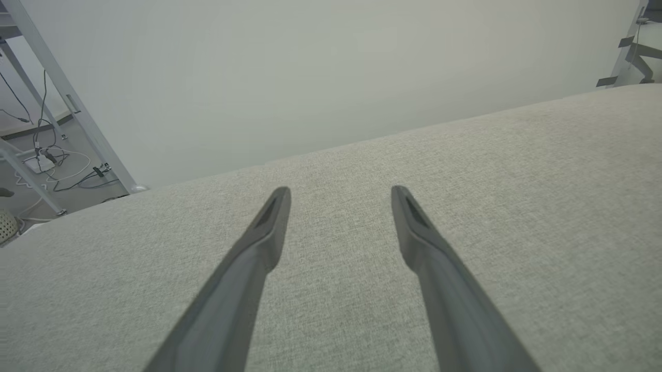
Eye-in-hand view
Which object lies further away from the lens, the surface at (329, 158) or the surface at (205, 202)? the surface at (329, 158)
I want to know how far the surface at (196, 190) is from the camera. (Unit: cm) about 28.9 cm
Can you tell how far the surface at (228, 65) is from the camera? (Unit: cm) about 45.6 cm
Could you work out the distance between the surface at (205, 202) and the surface at (329, 158)? (Unit: cm) about 14.5 cm
Please compute the straight-line distance between the surface at (228, 65) and the surface at (231, 308). (Unit: cm) about 48.7 cm
Say the depth of the surface at (196, 78). (Unit: cm) about 46.0 cm
Which one is more in the foreground, the surface at (231, 308) or the surface at (333, 291)? the surface at (231, 308)
